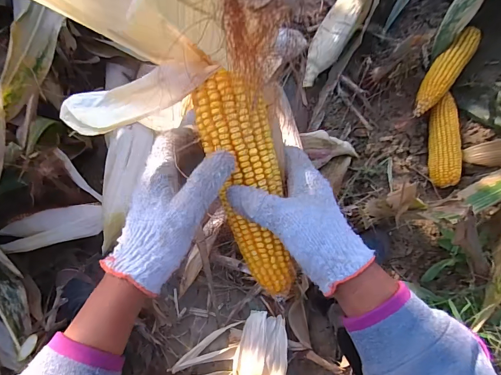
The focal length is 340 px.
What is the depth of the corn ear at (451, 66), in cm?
72.0
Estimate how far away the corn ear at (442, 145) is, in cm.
73.9
